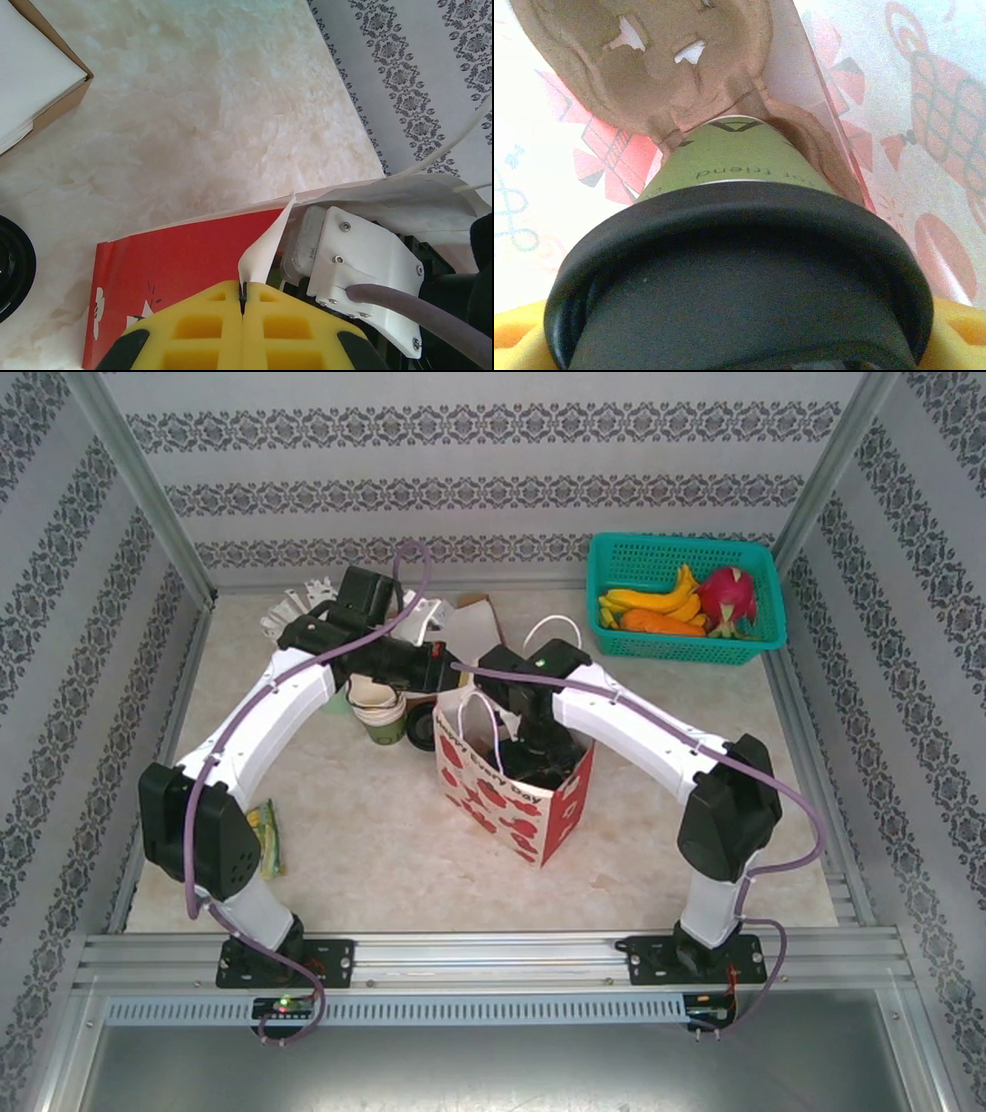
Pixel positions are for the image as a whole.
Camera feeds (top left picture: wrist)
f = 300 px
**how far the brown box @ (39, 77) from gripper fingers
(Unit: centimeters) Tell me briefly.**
The straight-line distance between the gripper tips and the brown box @ (39, 77) is 24.8 centimeters.

